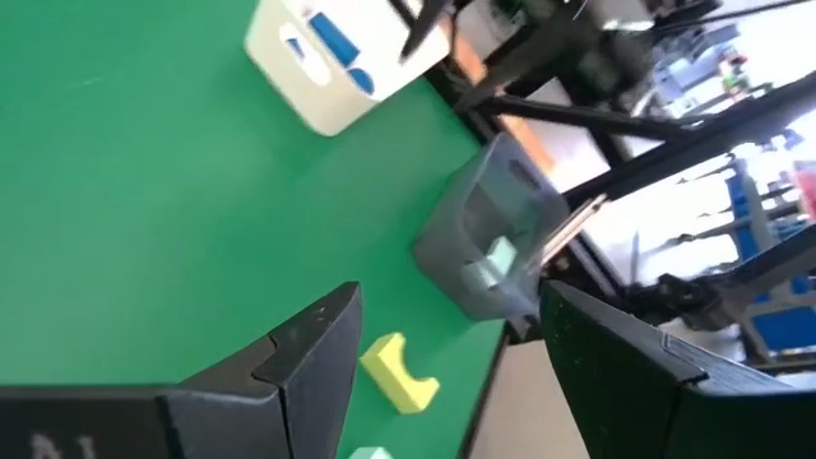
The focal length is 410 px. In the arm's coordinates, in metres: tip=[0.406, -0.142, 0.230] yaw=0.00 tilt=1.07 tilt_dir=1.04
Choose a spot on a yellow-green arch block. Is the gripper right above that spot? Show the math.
Yellow-green arch block: at (398, 374)
Going straight down, the gripper lands at: (181, 397)
Offset right in the picture ≈ 0.147 m
Offset up in the picture ≈ 0.028 m
Picture right, in the arm's axes = (cos(yaw), sin(yaw)) = (cos(0.00), sin(0.00)) = (1.000, 0.000)
Picture up, in the arm's axes = (-sin(yaw), cos(yaw)) = (0.000, 1.000)
Move = offset right * picture right + offset up * picture up = 0.147 * (1.000, 0.000) + 0.028 * (0.000, 1.000) = (0.147, 0.028) m
New position = tip + move = (0.406, -0.142) + (0.147, 0.028) = (0.553, -0.114) m
Distance to move = sqrt(0.147^2 + 0.028^2) = 0.150 m
Lined up (within 0.02 m)? 0.150 >= 0.02, so no
